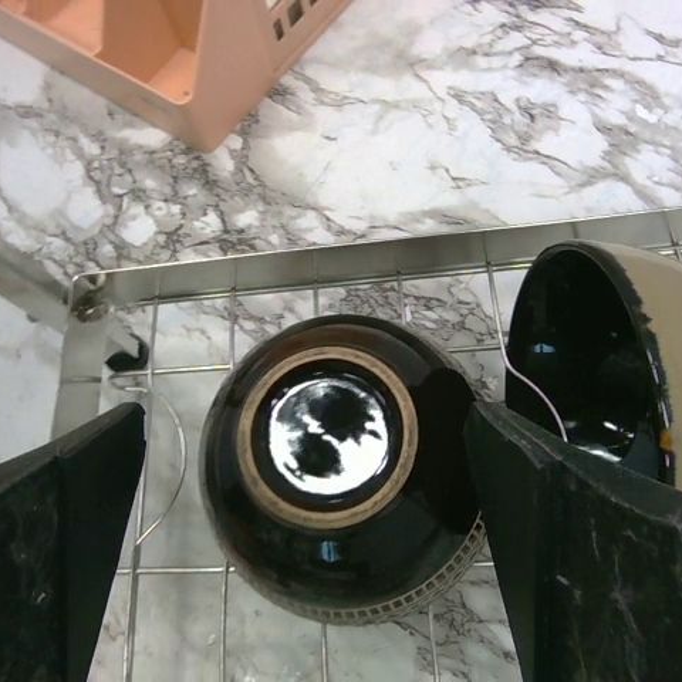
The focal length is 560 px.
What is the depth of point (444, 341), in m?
0.281
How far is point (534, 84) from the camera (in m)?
0.331
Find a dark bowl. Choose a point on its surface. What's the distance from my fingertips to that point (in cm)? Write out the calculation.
Where the fingertips would meet: pixel (305, 412), depth ~ 14.9 cm
Dark bowl: pixel (338, 496), depth ~ 15.5 cm
Forward = object depth - fingertip depth = 15.5 - 14.9 = 0.6 cm
Right of the fingertips ~ 0.9 cm
Down from the fingertips ~ 2.4 cm
Distance = sqrt(forward**2 + right**2 + down**2) = sqrt(0.6**2 + 0.9**2 + 2.4**2) = 2.6 cm
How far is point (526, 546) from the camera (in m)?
0.107
